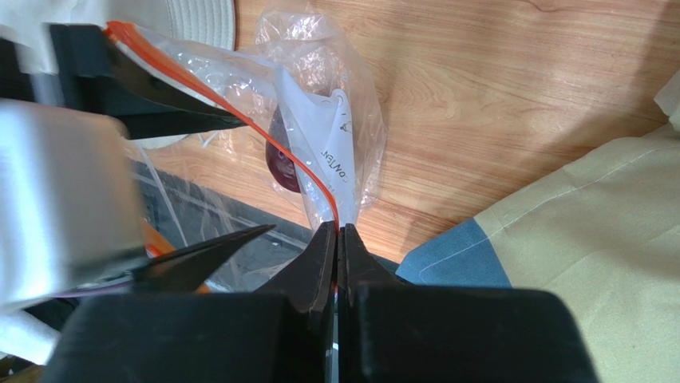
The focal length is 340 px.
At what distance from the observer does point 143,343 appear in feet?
0.103

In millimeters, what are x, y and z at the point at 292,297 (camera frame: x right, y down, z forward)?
(-9, 24, 75)

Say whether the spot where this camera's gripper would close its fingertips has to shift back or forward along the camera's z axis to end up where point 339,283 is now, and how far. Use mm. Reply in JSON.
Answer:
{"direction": "back", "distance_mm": 62}

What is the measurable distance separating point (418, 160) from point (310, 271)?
0.237 m

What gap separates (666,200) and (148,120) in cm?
26.8

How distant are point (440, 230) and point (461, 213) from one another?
2.7 cm

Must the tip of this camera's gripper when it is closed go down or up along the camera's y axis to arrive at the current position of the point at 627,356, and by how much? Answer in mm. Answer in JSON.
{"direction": "down", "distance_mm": 66}

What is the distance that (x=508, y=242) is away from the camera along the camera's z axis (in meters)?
0.239

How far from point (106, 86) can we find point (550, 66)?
0.883 feet

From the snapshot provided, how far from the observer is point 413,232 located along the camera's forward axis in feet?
1.119

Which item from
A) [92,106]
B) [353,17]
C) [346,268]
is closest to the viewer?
[346,268]

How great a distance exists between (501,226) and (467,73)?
11.9 centimetres

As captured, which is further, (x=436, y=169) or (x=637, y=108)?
(x=436, y=169)

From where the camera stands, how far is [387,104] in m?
0.302

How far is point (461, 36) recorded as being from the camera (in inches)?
10.10

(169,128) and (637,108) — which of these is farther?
(637,108)

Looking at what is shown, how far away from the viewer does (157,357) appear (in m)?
0.031

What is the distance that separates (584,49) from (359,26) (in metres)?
0.163

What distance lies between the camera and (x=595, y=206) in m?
0.197

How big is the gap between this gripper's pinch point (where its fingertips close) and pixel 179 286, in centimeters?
7.5

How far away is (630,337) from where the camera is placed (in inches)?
6.57

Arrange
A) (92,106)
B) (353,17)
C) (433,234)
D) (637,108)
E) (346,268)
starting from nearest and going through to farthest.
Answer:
(346,268) → (92,106) → (637,108) → (353,17) → (433,234)

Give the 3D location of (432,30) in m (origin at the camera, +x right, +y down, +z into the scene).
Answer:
(0.074, -0.122, 0.264)

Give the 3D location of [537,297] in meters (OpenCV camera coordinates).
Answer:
(0.020, 0.011, 0.034)

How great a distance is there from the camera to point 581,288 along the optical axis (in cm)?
18.5

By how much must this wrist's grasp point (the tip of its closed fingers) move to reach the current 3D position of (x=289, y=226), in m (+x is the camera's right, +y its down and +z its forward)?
(-0.055, 0.027, 0.261)

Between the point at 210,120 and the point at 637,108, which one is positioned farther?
the point at 637,108
